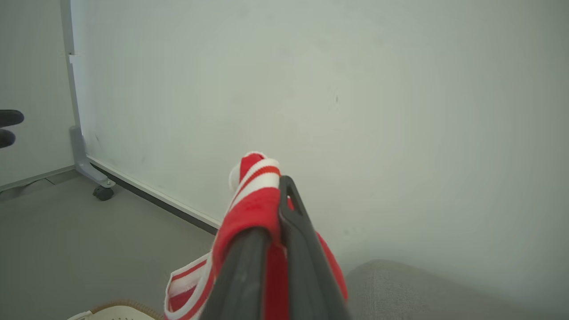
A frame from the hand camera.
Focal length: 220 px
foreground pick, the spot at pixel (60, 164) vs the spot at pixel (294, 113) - the spot at pixel (294, 113)
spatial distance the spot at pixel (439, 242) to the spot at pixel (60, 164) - 128.9 centimetres
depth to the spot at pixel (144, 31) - 61.9 centimetres
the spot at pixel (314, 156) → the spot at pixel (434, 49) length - 32.6 centimetres
